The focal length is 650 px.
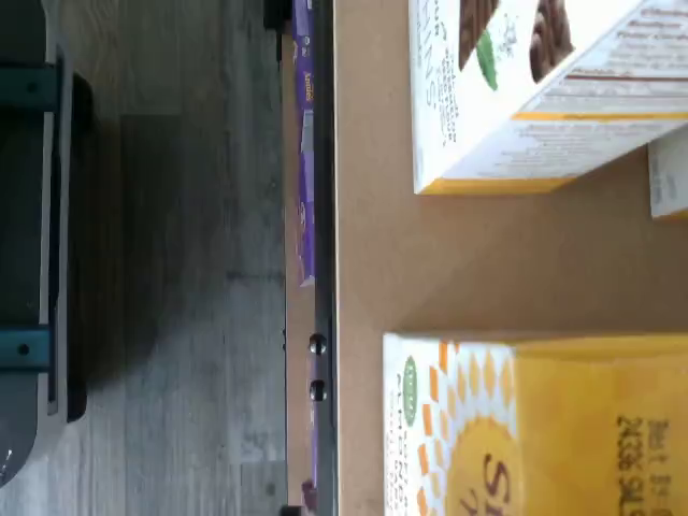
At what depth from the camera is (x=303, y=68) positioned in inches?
28.11

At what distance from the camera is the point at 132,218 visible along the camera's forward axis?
941mm

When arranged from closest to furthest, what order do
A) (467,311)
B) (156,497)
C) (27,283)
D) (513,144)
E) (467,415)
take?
(467,415)
(513,144)
(467,311)
(27,283)
(156,497)

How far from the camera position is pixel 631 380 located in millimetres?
104

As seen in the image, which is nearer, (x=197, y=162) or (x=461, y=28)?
(x=461, y=28)

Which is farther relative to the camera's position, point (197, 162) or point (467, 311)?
point (197, 162)

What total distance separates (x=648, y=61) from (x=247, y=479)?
0.898 metres

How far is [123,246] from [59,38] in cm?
34.8

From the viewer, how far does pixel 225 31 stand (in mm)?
987

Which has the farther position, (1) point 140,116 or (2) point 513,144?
(1) point 140,116

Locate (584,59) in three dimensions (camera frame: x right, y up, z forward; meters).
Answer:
(0.042, 0.038, 0.119)

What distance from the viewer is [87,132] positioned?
921 millimetres

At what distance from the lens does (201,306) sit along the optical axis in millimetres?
942

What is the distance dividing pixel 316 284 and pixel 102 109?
30.77 inches

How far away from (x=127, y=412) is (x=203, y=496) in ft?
0.523

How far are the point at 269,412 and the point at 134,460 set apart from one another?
0.195 m

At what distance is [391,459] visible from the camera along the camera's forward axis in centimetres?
21.1

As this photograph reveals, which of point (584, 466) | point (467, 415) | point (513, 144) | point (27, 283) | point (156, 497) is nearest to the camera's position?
point (584, 466)

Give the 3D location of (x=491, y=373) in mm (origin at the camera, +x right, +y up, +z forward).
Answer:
(25, -18, 115)

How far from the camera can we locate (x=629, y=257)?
0.828 ft

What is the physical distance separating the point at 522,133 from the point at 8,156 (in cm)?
58.3

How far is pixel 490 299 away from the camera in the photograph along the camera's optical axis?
24.4cm

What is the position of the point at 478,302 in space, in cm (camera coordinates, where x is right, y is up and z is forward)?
(4.7, -1.2, 24.3)
